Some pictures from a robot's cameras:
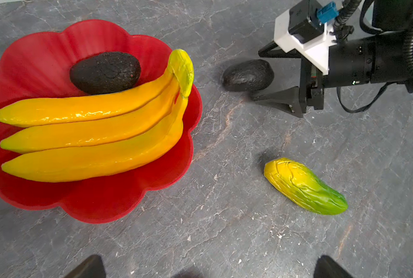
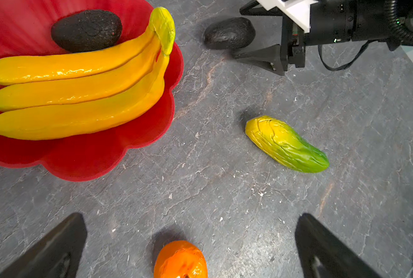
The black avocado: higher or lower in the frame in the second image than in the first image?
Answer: Higher
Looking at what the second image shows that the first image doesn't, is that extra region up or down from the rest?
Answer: Down
